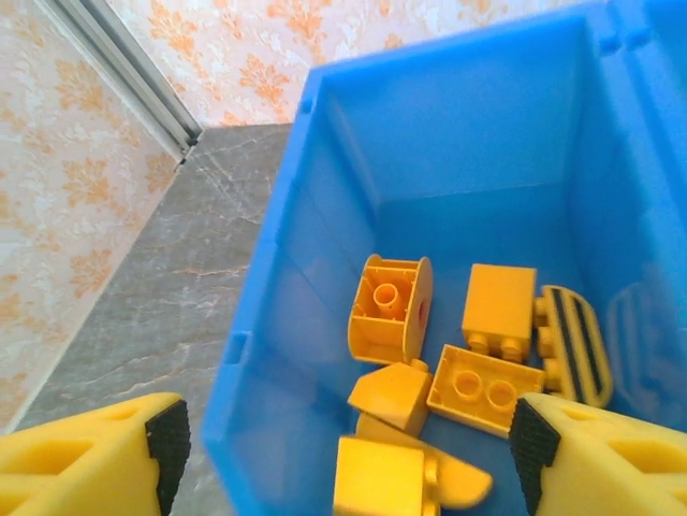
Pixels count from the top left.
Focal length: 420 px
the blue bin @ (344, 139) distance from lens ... 0.26 m
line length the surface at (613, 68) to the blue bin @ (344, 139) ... 0.14 m
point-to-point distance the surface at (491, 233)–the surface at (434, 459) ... 0.15 m
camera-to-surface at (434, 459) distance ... 0.17 m
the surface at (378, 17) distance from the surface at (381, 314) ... 0.23 m
